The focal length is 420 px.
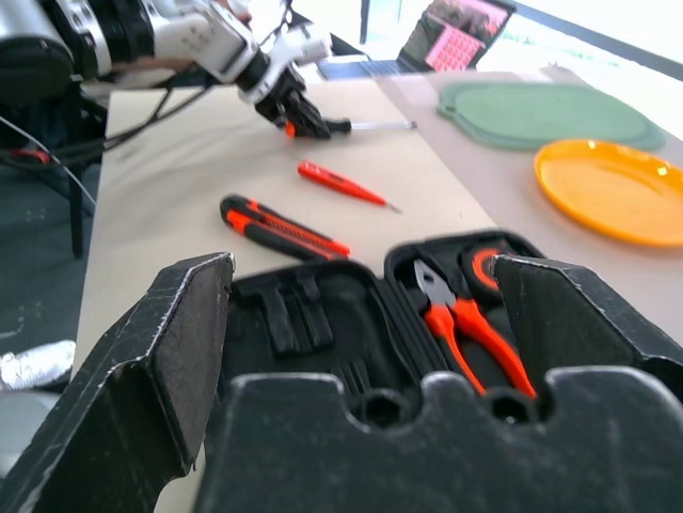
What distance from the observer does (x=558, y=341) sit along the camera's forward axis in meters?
0.076

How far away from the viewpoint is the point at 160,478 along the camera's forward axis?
0.065 meters

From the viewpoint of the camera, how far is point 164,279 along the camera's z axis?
73mm

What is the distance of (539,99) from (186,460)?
0.742 m

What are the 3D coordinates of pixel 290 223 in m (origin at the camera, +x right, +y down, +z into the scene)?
(-0.043, -0.026, 0.392)

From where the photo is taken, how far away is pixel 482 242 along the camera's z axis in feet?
1.212

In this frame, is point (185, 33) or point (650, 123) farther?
point (650, 123)

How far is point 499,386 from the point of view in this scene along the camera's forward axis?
0.277 metres

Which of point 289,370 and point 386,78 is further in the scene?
point 386,78

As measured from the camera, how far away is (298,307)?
0.319 meters

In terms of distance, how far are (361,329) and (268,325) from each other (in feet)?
0.220

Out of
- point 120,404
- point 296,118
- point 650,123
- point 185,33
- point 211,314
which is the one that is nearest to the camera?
point 120,404

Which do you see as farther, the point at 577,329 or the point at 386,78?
the point at 386,78

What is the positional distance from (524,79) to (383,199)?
1.538 feet

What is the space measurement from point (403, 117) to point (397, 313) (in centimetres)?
38.1

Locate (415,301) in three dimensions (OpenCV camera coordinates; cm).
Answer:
(5.8, 3.7, 31.6)

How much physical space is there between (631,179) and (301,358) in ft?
1.502

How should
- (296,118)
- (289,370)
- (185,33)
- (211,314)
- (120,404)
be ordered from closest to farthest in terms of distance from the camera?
(120,404) < (211,314) < (289,370) < (185,33) < (296,118)

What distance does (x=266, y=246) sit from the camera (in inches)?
15.04

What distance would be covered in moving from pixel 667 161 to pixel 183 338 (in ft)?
2.203

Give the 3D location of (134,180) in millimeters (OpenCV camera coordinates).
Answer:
(-217, -77, 451)

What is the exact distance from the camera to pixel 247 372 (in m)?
0.286

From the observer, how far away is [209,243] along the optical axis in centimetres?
38.8
